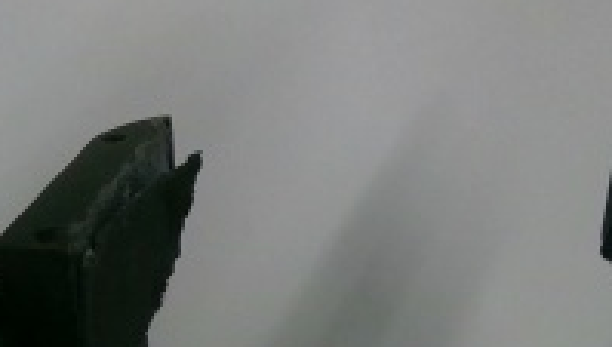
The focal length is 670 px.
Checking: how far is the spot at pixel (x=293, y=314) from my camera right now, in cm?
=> about 17.1 centimetres
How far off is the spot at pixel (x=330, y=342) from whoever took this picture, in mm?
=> about 169 millimetres
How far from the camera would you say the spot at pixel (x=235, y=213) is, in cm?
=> about 18.1 centimetres
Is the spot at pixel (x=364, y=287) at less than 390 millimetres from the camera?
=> yes
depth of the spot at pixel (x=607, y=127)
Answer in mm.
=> about 201 millimetres
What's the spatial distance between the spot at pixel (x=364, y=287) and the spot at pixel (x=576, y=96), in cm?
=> about 9.3 centimetres
